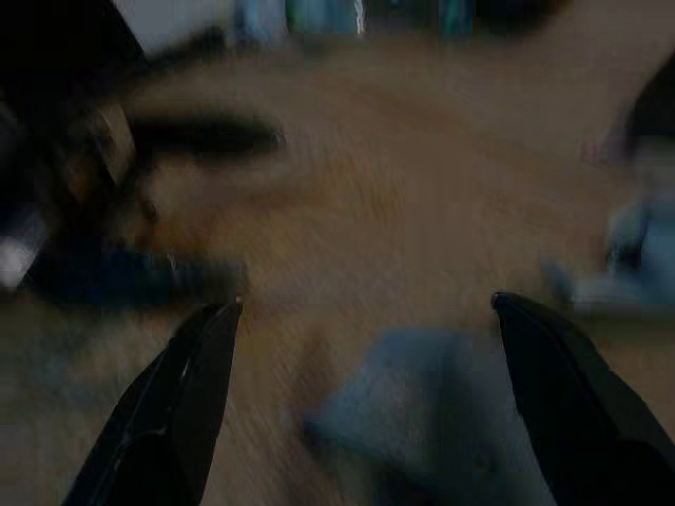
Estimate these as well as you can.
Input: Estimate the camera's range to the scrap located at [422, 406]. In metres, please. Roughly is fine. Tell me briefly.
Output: Looks like 0.13 m.
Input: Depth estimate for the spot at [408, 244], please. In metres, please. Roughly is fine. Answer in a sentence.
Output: It's about 0.19 m away.
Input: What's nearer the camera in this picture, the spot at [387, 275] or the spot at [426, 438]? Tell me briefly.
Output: The spot at [426, 438], by the look of it.
